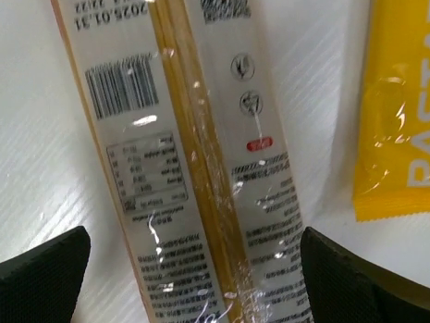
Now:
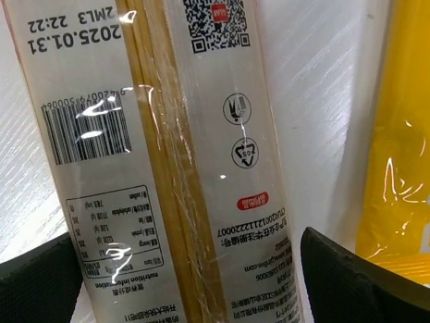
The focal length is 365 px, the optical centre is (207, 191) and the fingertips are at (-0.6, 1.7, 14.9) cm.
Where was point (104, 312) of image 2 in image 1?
[140, 242]
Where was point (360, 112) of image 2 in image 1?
[351, 73]
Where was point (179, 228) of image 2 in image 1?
[199, 168]
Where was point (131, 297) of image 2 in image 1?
[162, 228]
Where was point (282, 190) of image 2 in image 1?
[283, 138]
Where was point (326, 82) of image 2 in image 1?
[321, 50]
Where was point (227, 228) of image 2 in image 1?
[239, 167]
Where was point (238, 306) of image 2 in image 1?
[251, 235]
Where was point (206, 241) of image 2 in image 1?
[223, 178]
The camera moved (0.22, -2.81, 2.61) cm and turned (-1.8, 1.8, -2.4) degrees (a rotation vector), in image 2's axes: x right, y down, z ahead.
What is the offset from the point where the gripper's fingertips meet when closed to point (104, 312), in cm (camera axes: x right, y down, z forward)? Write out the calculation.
In image 1: (140, 242)
Lens distortion: small
With the camera's turn undone = (140, 242) rotated by (1.8, -1.8, 2.4) degrees = (127, 228)
Shift in y = 228 − 312 = -84 px
Pixels from centre = 228 − 191 = 37 px
Depth = (focal length × move down − pixels from centre × move ahead) ÷ shift = (365 × (-2.81) − 37 × 2.61) ÷ (-84) = (-1025.65 − 96.57) ÷ (-84) = -1122.22 ÷ (-84) = 13.4 cm
Right of the camera = (x − centre x) × depth ÷ focal length = (104 − 207) × 13.4 ÷ 365 = -3.8 cm
Down from the camera = (y − centre y) × depth ÷ focal length = (312 − 191) × 13.4 ÷ 365 = 4.4 cm
Offset = (right, down, depth) − fingertips = (-3.8, 4.4, 13.4) − (-0.6, 1.7, 14.9) = (-3.2, 2.7, -1.5) cm
Would closing now pinch that exact spot? maybe
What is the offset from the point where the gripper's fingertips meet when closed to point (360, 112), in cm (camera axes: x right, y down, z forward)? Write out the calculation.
In image 1: (351, 73)
Lens distortion: small
With the camera's turn undone = (351, 73) rotated by (1.8, -1.8, 2.4) degrees = (344, 68)
Shift in y = 68 − 112 = -44 px
Pixels from centre = 68 − 191 = -123 px
Depth = (focal length × move down − pixels from centre × move ahead) ÷ shift = (365 × (-2.81) − (-123) × 2.61) ÷ (-44) = (-1025.65 − (-321.03)) ÷ (-44) = -704.62 ÷ (-44) = 16.0 cm
Right of the camera = (x − centre x) × depth ÷ focal length = (360 − 207) × 16.0 ÷ 365 = 6.7 cm
Down from the camera = (y − centre y) × depth ÷ focal length = (112 − 191) × 16.0 ÷ 365 = -3.5 cm
Offset = (right, down, depth) − fingertips = (6.7, -3.5, 16.0) − (-0.6, 1.7, 14.9) = (7.3, -5.2, 1.1) cm
Would closing now pinch that exact spot? no
